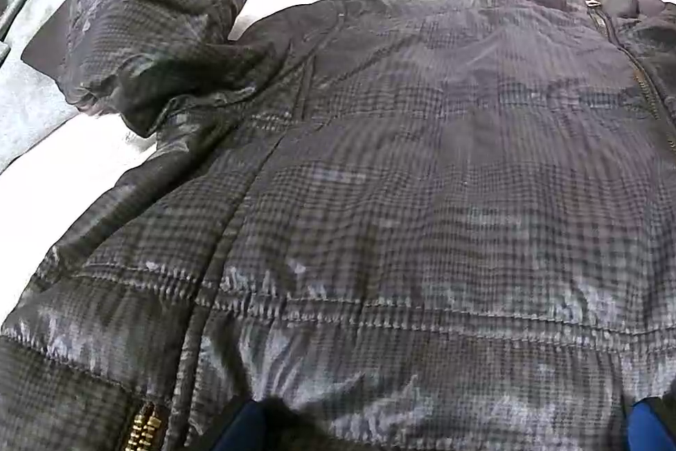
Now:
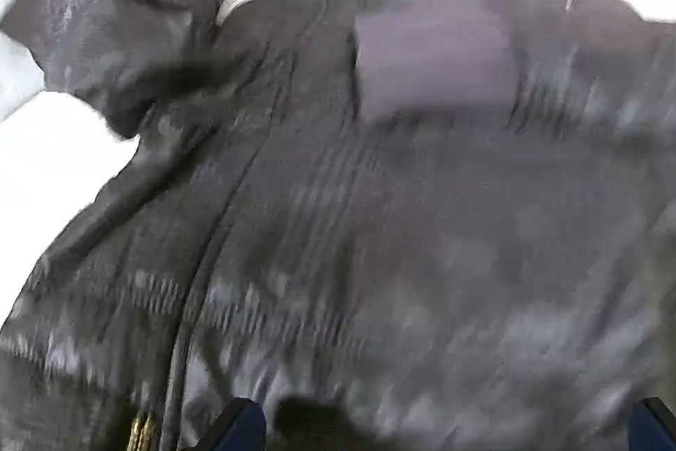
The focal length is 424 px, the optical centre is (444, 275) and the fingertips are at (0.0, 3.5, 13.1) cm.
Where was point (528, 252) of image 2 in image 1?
[566, 223]
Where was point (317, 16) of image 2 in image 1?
[335, 26]
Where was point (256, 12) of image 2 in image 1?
[273, 25]
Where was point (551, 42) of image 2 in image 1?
[578, 26]
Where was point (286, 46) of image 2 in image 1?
[305, 54]
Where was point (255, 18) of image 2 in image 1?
[272, 30]
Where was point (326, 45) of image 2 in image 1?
[345, 50]
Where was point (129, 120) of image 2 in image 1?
[145, 116]
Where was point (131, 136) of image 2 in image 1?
[149, 134]
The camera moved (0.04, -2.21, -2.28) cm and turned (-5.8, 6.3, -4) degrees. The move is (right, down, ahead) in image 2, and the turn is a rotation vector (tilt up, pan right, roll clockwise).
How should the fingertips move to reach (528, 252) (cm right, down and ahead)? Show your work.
Same point in image 1: (566, 223)
Lens distortion: small
With the camera's turn undone = (566, 223) rotated by (5.8, -6.3, 4) degrees = (523, 188)
Shift in y = 188 - 252 = -64 px
Pixels from centre = 188 - 275 = -87 px
Depth = (focal length * move down - pixels from centre * move ahead) / shift = (424 * (-2.21) - (-87) * (-2.28)) / (-64) = (-937.04 - 198.36) / (-64) = -1135.4 / (-64) = 17.7 cm
Right of the camera = (x - centre x) * depth / focal length = (528 - 444) * 17.7 / 424 = 3.5 cm
Down from the camera = (y - centre y) * depth / focal length = (252 - 275) * 17.7 / 424 = -1.0 cm
From the fingertips = (right, down, depth) - fingertips = (3.5, -1.0, 17.7) - (0.0, 3.5, 13.1) = (3.5, -4.5, 4.6) cm
Between the fingers? no
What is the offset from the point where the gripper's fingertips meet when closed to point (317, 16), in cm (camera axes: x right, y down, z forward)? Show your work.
Same point in image 1: (335, 26)
Lens distortion: noticeable, but triangulation still works here
With the camera's turn undone = (335, 26) rotated by (5.8, -6.3, 4) degrees = (295, -56)
Shift in y = -56 - 16 = -72 px
Pixels from centre = -56 - 275 = -331 px
Depth = (focal length * move down - pixels from centre * move ahead) / shift = (424 * (-2.21) - (-331) * (-2.28)) / (-72) = (-937.04 - 754.68) / (-72) = -1691.72 / (-72) = 23.5 cm
Right of the camera: about -8.5 cm
Down from the camera: about -17.2 cm
From the fingertips = (right, down, depth) - fingertips = (-8.5, -17.2, 23.5) - (0.0, 3.5, 13.1) = (-8.5, -20.7, 10.4) cm
Between the fingers? no
